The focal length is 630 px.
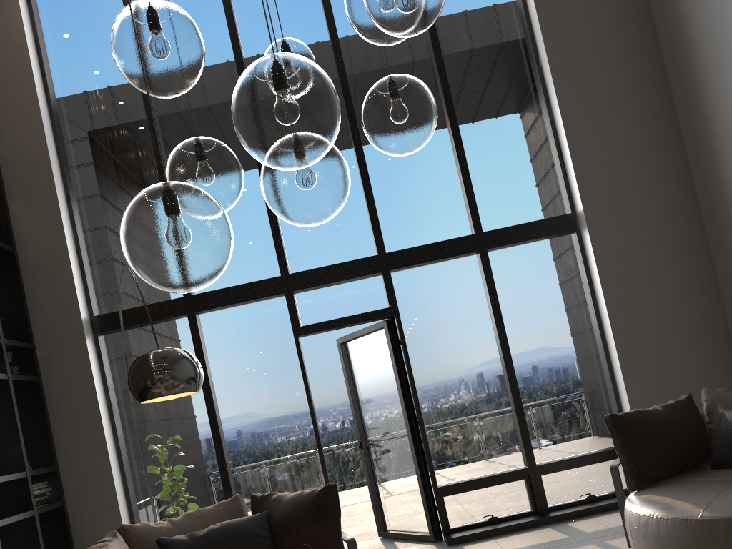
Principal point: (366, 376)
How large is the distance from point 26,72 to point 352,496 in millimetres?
6435

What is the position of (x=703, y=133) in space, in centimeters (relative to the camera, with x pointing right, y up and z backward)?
(268, 193, -497)

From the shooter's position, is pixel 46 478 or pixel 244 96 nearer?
pixel 244 96

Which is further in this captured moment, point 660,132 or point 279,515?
point 660,132

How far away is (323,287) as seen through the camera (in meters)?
5.47

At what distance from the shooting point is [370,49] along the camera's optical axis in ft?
18.3

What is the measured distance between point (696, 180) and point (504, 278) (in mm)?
1740

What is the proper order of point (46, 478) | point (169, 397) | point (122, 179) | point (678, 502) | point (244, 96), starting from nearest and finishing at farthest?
1. point (244, 96)
2. point (169, 397)
3. point (678, 502)
4. point (46, 478)
5. point (122, 179)

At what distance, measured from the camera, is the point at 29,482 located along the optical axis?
4676 mm

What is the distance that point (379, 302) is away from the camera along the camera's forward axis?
216 inches

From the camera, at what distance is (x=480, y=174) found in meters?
5.53

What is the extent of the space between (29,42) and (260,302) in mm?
2956

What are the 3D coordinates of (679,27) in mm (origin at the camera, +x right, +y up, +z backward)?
(2499, 2781, -4988)

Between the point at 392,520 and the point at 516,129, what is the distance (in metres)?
3.71

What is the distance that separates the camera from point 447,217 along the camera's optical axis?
18.1 ft

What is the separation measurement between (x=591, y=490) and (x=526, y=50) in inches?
154

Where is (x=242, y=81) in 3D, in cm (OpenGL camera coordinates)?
(-26, 61, -130)

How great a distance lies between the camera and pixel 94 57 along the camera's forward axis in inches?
220

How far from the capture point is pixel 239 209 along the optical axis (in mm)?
5517

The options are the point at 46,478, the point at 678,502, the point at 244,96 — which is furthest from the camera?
the point at 46,478

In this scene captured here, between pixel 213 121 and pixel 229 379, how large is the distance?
7.52 ft

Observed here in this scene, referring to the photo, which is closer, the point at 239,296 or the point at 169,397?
the point at 169,397

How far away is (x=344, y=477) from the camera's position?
9983mm
